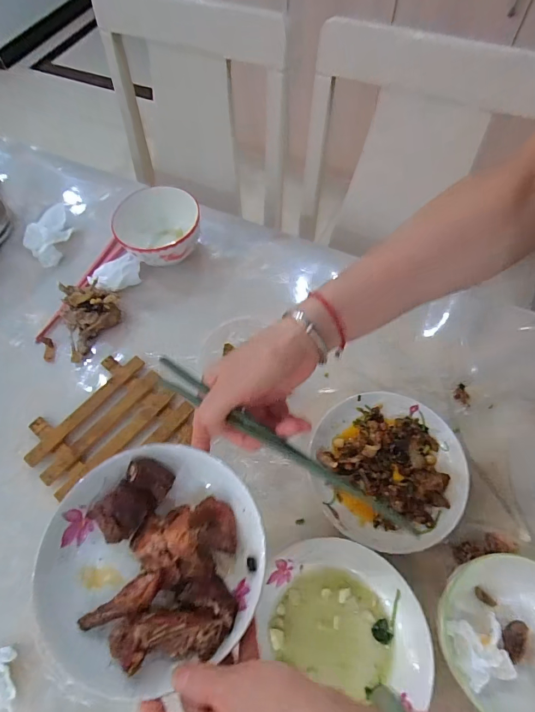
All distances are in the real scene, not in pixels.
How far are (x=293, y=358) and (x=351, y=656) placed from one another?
0.293 m

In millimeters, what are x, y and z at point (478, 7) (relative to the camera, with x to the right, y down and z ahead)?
(547, -903, 993)

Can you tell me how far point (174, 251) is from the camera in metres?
0.532

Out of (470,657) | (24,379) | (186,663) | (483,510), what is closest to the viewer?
(186,663)

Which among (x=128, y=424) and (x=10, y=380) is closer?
(x=128, y=424)

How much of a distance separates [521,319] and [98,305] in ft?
1.877

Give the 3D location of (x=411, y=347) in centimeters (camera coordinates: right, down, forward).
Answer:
(18.7, -1.2, 49.7)

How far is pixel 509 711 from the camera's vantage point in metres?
0.317

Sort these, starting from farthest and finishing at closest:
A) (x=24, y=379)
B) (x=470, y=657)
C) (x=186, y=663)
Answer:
(x=24, y=379) > (x=470, y=657) > (x=186, y=663)

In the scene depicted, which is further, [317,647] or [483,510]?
[483,510]

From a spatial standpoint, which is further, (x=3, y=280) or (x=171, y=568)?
(x=3, y=280)

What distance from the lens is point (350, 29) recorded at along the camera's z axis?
1.745ft

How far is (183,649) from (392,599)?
0.203 meters

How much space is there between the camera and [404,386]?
48.5cm

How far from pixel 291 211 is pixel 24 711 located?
1830 mm

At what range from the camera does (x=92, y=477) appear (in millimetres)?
331

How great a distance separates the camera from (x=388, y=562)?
37.4cm

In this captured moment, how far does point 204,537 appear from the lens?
321 millimetres

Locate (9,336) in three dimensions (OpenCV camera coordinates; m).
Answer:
(-0.377, -0.029, 0.561)

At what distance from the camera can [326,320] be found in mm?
290

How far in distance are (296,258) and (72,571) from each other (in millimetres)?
468

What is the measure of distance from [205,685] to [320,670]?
16.3 cm

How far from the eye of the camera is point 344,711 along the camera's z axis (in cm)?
21.5
